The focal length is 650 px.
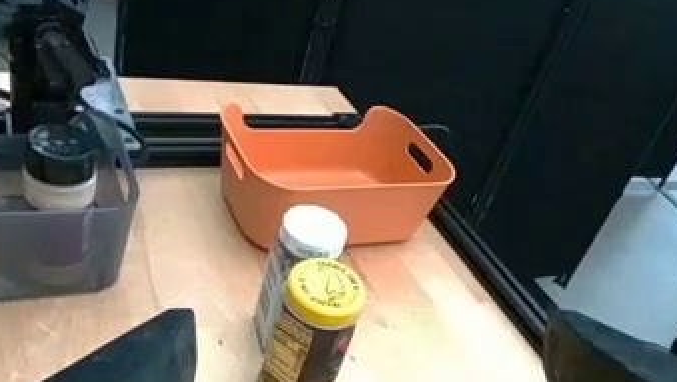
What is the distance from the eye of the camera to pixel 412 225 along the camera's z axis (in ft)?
1.994

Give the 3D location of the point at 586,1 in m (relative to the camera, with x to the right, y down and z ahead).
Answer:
(0.542, -0.416, 1.464)

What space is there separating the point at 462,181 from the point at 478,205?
0.104 metres

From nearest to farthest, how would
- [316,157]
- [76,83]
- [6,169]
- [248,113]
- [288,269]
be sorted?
[288,269], [6,169], [76,83], [316,157], [248,113]

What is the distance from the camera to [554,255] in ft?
6.722

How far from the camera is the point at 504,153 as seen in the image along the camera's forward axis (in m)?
1.667

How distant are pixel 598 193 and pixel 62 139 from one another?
1790 millimetres

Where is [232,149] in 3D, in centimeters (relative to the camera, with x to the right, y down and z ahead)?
(-9.2, -3.6, 55.8)

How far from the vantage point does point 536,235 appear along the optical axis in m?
1.939

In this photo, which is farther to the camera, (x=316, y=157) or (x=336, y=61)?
(x=336, y=61)

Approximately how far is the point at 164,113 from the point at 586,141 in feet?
4.490

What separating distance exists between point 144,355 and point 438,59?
1.425 metres

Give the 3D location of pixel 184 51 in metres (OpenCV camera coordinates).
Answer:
(-0.346, -0.311, 1.445)

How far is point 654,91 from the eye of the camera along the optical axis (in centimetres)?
176.3

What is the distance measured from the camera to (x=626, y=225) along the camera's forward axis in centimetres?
265.9

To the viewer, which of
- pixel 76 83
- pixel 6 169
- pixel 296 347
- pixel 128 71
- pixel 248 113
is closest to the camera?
pixel 296 347

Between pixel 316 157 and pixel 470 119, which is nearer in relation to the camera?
pixel 316 157

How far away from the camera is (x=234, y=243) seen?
22.08 inches

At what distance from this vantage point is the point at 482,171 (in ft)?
5.546

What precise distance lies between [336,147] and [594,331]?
58.2 cm

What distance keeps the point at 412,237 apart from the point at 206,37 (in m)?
0.947

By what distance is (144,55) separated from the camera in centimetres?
147.6

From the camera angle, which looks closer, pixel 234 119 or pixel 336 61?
pixel 234 119
